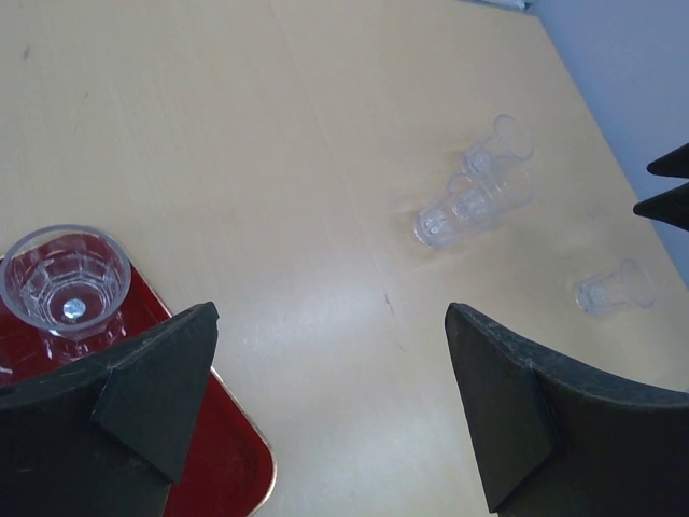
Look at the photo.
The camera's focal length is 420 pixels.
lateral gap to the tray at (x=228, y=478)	left: 8 centimeters
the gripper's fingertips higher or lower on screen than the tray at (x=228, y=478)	higher
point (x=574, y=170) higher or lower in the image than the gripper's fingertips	higher
